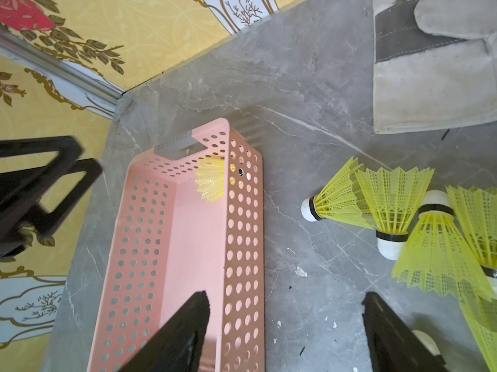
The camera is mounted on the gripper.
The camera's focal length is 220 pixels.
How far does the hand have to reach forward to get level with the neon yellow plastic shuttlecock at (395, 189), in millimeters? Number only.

103

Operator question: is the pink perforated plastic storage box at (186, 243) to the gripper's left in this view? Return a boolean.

True

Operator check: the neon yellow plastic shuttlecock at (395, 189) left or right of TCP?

right

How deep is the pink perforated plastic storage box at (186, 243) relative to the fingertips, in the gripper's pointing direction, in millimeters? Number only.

209

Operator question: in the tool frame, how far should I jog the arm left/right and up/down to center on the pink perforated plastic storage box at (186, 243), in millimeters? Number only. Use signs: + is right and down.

(-154, 156)

